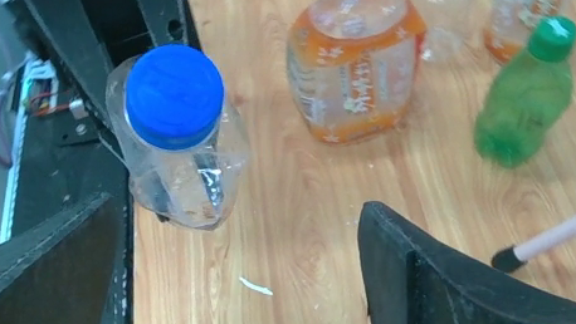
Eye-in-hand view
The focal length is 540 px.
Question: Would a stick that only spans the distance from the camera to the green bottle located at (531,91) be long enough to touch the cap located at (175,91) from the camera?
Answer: Yes

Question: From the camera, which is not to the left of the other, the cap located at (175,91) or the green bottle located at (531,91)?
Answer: The green bottle

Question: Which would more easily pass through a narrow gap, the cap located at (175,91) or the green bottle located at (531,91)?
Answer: The cap

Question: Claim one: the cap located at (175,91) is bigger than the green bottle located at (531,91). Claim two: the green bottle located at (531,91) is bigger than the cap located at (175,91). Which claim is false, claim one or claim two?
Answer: Claim one

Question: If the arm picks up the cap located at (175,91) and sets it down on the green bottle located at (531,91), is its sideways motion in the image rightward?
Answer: Yes

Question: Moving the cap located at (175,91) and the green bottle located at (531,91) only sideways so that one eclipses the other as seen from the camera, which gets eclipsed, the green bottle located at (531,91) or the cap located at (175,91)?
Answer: The green bottle

